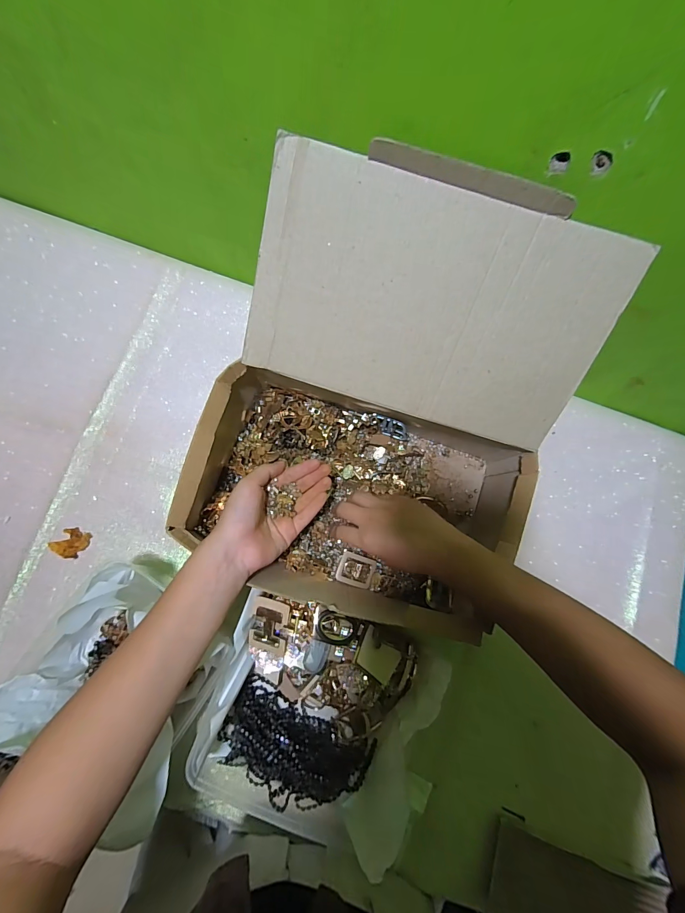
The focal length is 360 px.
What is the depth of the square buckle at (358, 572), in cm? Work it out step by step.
Edges: (338, 564), (373, 576)
Actual size ≈ 4.4 cm
Size in pixels = √((373 - 338)² + (576 - 564)²) = 37 px
Distance = focal length · actual size / size in pixels = 360 · 4.4 / 37 = 42.8 cm
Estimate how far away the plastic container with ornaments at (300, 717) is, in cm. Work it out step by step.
Edges: (349, 617), (273, 814)
Actual size ≈ 22.2 cm
Size in pixels = √((349 - 273)² + (814 - 617)²) = 211 px
Distance = focal length · actual size / size in pixels = 360 · 22.2 / 211 = 37.9 cm
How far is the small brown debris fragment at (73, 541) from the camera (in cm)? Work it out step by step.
Edges: (61, 558), (88, 532)
Actual size ≈ 4.5 cm
Size in pixels = √((88 - 61)² + (558 - 532)²) = 37 px
Distance = focal length · actual size / size in pixels = 360 · 4.5 / 37 = 43.8 cm
